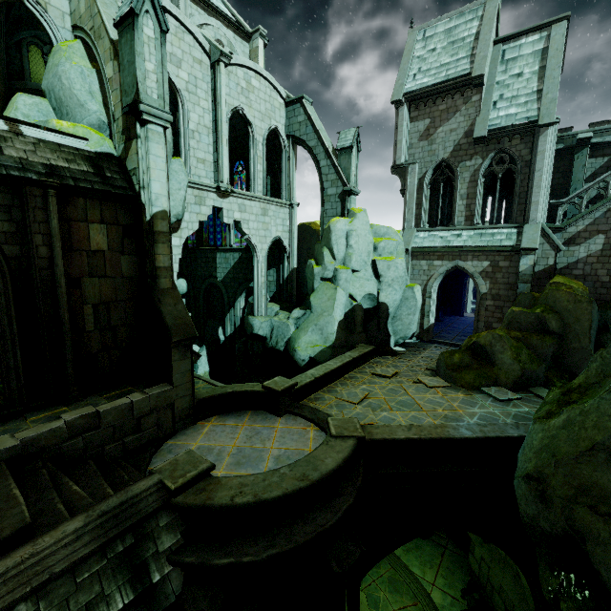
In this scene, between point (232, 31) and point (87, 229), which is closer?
point (87, 229)

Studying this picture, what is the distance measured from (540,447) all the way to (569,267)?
591 inches

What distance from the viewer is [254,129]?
1777 centimetres

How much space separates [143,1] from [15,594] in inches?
512

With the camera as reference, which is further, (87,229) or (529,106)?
(529,106)

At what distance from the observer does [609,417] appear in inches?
220

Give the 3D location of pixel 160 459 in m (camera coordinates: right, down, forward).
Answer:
(-3.98, 4.24, 8.40)

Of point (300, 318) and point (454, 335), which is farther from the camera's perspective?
point (454, 335)

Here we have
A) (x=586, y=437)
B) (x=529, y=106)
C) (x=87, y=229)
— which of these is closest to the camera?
(x=586, y=437)

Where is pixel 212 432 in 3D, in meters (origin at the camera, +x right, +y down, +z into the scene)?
(-2.96, 4.05, 9.71)

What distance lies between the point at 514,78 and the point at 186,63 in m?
18.2

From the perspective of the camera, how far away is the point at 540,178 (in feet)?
54.2

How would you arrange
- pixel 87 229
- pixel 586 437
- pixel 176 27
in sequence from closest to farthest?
pixel 586 437, pixel 87 229, pixel 176 27

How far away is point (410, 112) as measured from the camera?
66.7 ft

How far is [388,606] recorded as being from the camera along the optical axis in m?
11.8

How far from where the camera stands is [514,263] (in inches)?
683

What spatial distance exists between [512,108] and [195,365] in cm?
2864

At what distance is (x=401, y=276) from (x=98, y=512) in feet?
54.2

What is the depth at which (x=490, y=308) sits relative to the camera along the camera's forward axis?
1833cm

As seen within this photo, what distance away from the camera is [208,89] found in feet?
50.4

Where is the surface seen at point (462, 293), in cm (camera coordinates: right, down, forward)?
(1488, -113, 2895)

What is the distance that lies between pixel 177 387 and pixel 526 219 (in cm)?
1966

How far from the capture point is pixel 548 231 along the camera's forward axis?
55.1 ft
